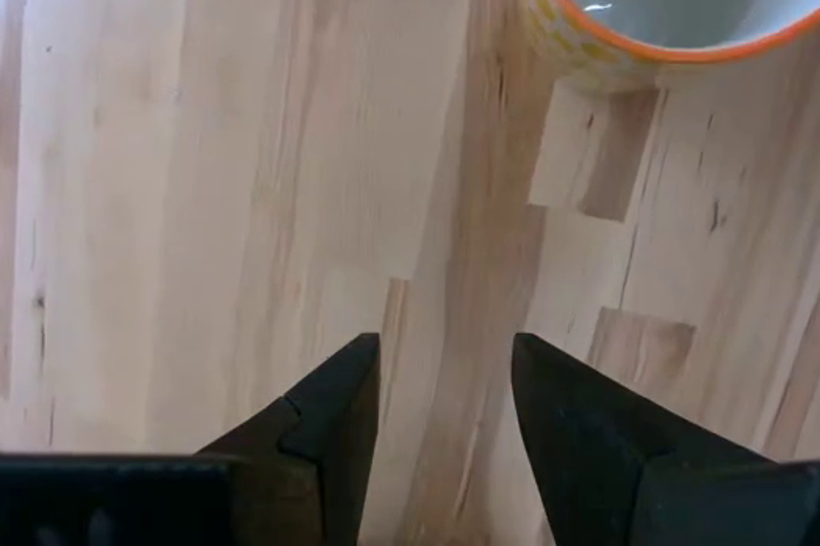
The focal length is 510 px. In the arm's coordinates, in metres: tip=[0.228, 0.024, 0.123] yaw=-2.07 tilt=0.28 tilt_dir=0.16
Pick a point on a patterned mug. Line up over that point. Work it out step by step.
Patterned mug: at (694, 13)
Going straight down, the gripper lands at: (479, 274)
Gap right in the image: about 0.088 m
Gap up in the image: about 0.113 m
Image right, in the arm's axes = (cos(yaw), sin(yaw)) = (cos(-2.07), sin(-2.07)) = (-0.479, -0.878)
Image up, in the arm's axes = (-sin(yaw), cos(yaw)) = (0.878, -0.479)
Move = gap right * image right + gap up * image up = 0.088 * (-0.479, -0.878) + 0.113 * (0.878, -0.479) = (0.057, -0.131) m
Goal = tip + move = (0.228, 0.024) + (0.057, -0.131) = (0.285, -0.107) m
Length of the move = sqrt(0.057^2 + (-0.131)^2) = 0.143 m
Lined up before the move (within 0.02 m)? 0.143 >= 0.02, so no
